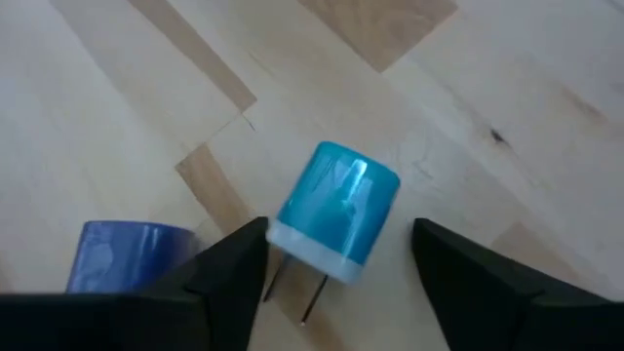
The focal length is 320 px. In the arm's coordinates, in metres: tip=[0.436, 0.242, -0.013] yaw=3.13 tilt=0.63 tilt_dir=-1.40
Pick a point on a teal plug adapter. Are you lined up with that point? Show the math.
Teal plug adapter: pixel (339, 212)
Spot straight below the gripper: (343, 231)
Gap right in the image ≈ 0.000 m
Gap up in the image ≈ 0.002 m
Image right, in the arm's axes = (cos(yaw), sin(yaw)) = (cos(3.13), sin(3.13)) = (-1.000, 0.012)
Image up, in the arm's axes = (-sin(yaw), cos(yaw)) = (-0.012, -1.000)
Move = gap right × image right + gap up × image up = 0.000 × (-1.000, 0.012) + 0.002 × (-0.012, -1.000) = (0.000, -0.002) m
New position = tip + move = (0.436, 0.242) + (0.000, -0.002) = (0.436, 0.240) m
Length of the move = √(0.000² + (-0.002)²) = 0.002 m
Lined up (within 0.02 m)? 0.002 < 0.02, so yes
